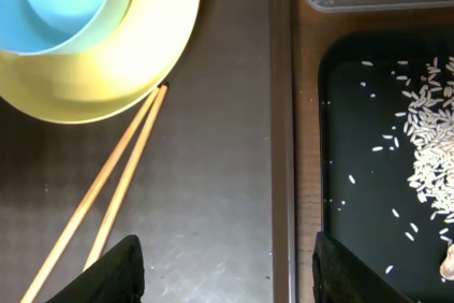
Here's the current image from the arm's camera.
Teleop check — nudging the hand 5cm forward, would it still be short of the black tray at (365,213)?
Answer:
yes
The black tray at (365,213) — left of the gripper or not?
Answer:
no
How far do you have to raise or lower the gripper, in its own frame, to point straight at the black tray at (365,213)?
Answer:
7.0cm down
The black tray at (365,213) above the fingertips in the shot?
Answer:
yes
